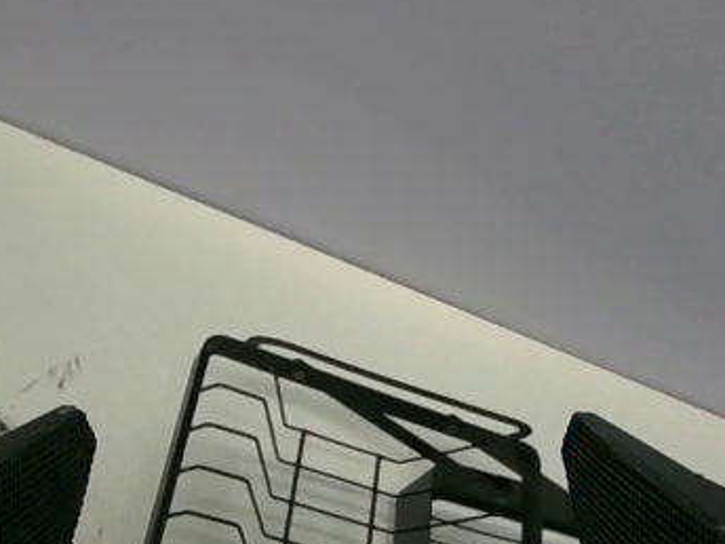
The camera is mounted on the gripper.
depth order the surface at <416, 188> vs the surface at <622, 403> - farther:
The surface at <622, 403>
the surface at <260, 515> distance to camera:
518mm
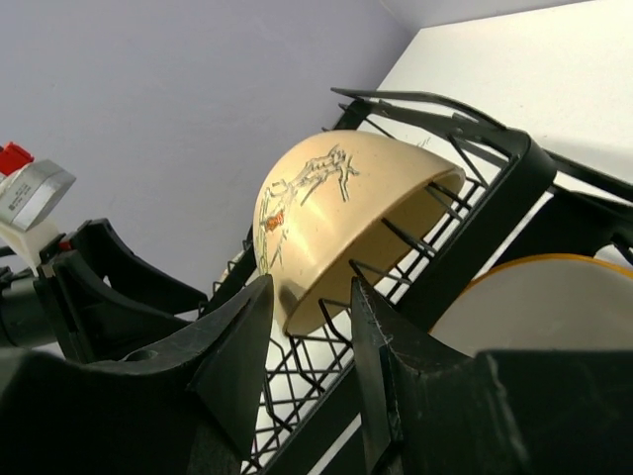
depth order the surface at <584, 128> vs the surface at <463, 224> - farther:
The surface at <584, 128>
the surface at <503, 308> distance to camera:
189mm
